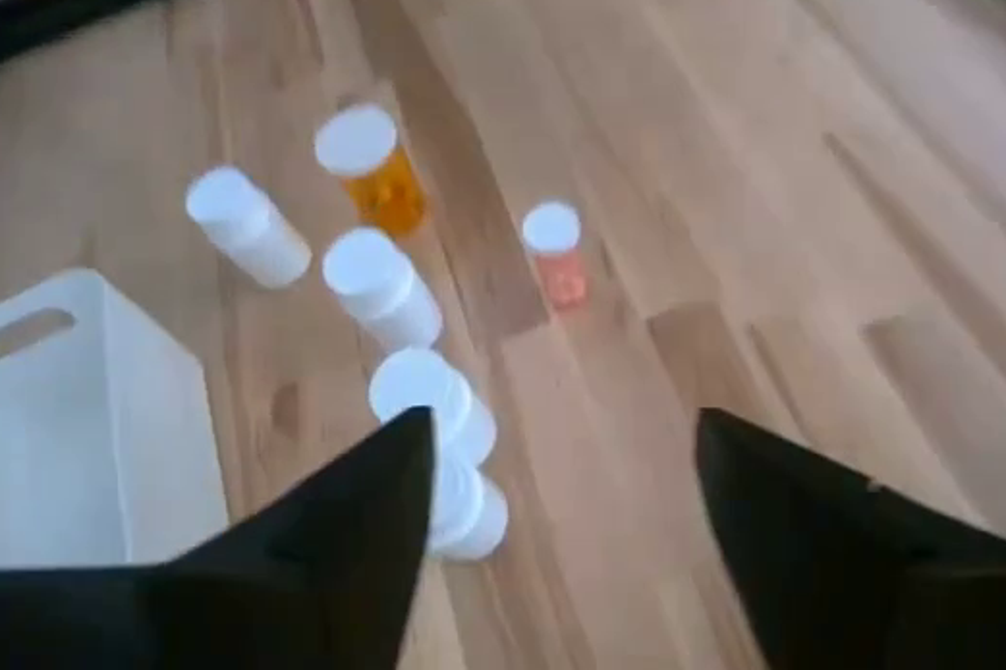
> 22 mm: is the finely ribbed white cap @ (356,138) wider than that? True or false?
true
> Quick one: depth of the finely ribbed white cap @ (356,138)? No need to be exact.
33 cm
